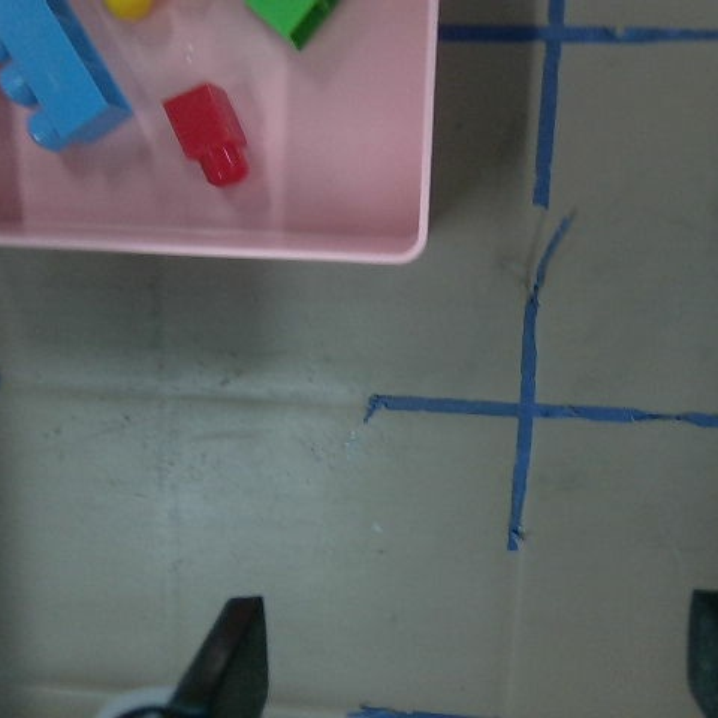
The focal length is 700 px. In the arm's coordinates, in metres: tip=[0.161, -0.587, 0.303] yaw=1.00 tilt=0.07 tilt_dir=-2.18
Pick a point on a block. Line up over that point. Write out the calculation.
Block: pixel (54, 74)
Spot straight below the gripper: (474, 394)
Offset right in the picture ~ -0.247 m
Offset up in the picture ~ 0.205 m
Picture right, in the arm's axes = (cos(yaw), sin(yaw)) = (cos(1.00), sin(1.00)) = (0.540, 0.841)
Picture up, in the arm's axes = (-sin(yaw), cos(yaw)) = (-0.841, 0.540)
Move = offset right * picture right + offset up * picture up = -0.247 * (0.540, 0.841) + 0.205 * (-0.841, 0.540) = (-0.306, -0.097) m
Goal = tip + move = (0.161, -0.587) + (-0.306, -0.097) = (-0.145, -0.684) m
Length of the move = sqrt((-0.306)**2 + (-0.097)**2) = 0.321 m
Lined up to begin with (within 0.02 m)? 0.321 >= 0.02, so no
